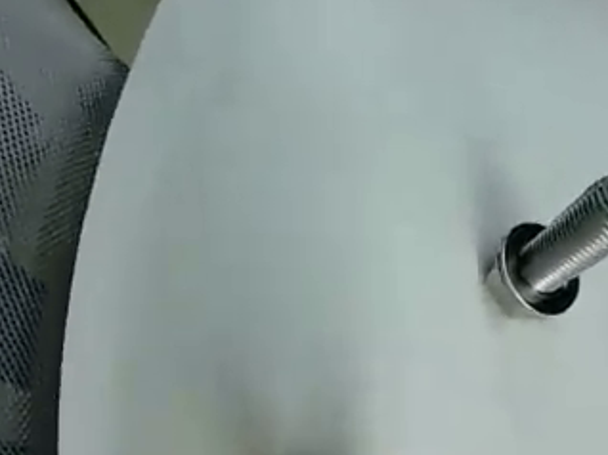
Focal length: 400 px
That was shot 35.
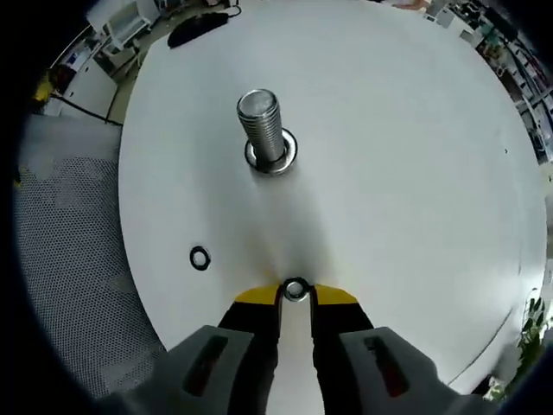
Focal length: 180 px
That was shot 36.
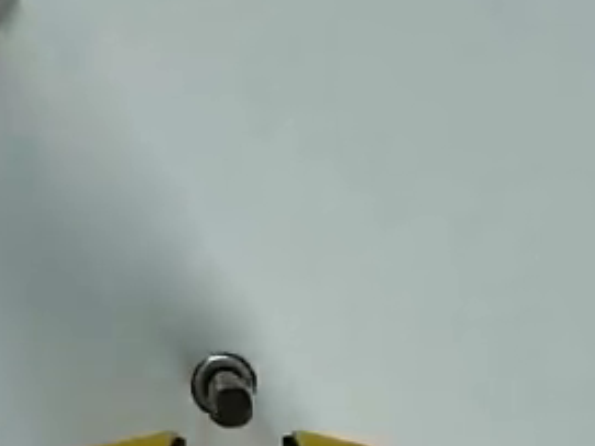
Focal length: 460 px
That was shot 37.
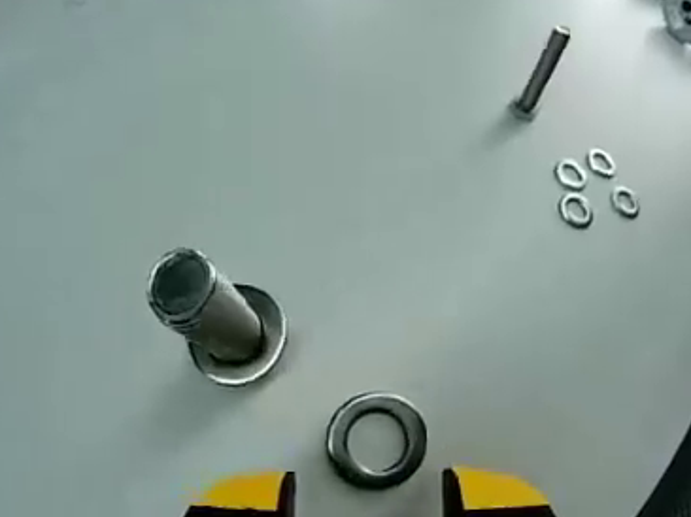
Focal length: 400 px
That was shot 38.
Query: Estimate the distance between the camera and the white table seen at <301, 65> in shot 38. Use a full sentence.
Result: The camera sees the white table seen at <301, 65> in shot 38 at a depth of 0.212 meters.
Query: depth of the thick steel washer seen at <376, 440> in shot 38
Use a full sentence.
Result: The thick steel washer seen at <376, 440> in shot 38 lies at roughly 0.135 meters from the camera.
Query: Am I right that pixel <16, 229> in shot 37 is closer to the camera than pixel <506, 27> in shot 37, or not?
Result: Yep
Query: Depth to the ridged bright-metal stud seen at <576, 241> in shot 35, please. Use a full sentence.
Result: The estimated depth of the ridged bright-metal stud seen at <576, 241> in shot 35 from the camera is 0.100 meters.
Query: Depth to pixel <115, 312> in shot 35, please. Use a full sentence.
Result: Pixel <115, 312> in shot 35 lies at roughly 0.138 meters from the camera.
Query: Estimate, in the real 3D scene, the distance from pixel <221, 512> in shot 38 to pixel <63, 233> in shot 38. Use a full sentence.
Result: Measured in 3D, the distance from pixel <221, 512> in shot 38 to pixel <63, 233> in shot 38 is 0.169 meters.
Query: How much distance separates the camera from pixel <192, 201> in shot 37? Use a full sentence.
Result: Pixel <192, 201> in shot 37 has a depth from the camera of 0.156 meters.
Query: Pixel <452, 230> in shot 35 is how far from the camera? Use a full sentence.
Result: Seen from the camera, pixel <452, 230> in shot 35 lies at a depth of 0.155 meters.
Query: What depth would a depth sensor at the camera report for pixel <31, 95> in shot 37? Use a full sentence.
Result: Measured from the camera, pixel <31, 95> in shot 37 is 0.156 meters away.
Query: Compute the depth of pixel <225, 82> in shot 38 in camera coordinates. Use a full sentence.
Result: From where the picture was taken, pixel <225, 82> in shot 38 is about 0.208 meters away.
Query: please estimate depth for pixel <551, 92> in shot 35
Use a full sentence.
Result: In camera coordinates, pixel <551, 92> in shot 35 has a depth of 0.204 meters.
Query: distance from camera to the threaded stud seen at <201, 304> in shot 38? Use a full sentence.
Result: The threaded stud seen at <201, 304> in shot 38 sits 0.088 meters from the camera.
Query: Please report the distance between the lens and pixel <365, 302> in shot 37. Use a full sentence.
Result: The photo places pixel <365, 302> in shot 37 at a depth of 0.158 meters.
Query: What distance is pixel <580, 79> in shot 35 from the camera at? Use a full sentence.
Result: The camera's distance to pixel <580, 79> in shot 35 comes out to 0.217 meters.
